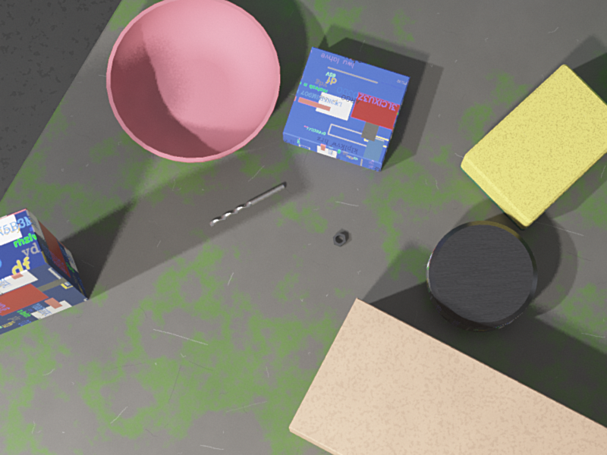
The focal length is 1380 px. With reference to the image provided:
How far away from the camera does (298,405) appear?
109.0cm

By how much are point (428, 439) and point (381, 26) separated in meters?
0.35

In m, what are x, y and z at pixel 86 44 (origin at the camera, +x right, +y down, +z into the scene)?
(-0.308, -0.259, 1.958)

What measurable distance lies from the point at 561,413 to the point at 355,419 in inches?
5.99

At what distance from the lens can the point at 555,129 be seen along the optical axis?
1.09m

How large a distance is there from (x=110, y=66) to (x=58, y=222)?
13.3 cm

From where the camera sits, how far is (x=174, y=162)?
112.7cm

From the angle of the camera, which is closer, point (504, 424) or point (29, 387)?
point (504, 424)

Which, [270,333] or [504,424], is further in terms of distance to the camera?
[270,333]

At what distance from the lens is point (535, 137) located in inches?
43.01

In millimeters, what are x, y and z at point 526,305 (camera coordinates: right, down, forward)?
(173, 60, 1072)

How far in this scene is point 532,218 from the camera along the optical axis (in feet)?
3.54

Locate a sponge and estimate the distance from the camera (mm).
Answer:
(540, 148), 1091 mm

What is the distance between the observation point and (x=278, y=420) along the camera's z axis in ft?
3.57

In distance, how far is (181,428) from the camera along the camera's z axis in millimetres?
1087

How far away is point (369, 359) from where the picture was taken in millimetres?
1027

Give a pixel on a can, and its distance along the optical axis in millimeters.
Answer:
(481, 276), 1073 millimeters

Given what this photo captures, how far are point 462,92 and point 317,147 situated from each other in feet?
0.43
